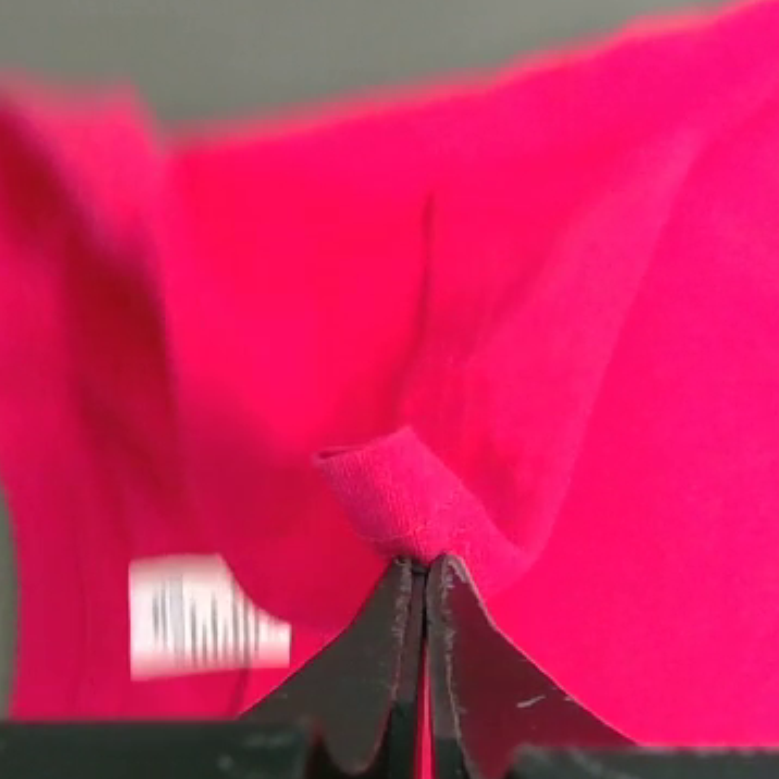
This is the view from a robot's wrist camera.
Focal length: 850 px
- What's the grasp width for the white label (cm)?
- Roughly 3.5cm.
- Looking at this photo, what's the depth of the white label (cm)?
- Roughly 22.9cm from the viewpoint.
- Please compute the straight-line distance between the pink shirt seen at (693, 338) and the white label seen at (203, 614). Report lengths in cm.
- Close to 18.3cm.
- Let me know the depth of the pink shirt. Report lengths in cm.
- 28.8cm or so.
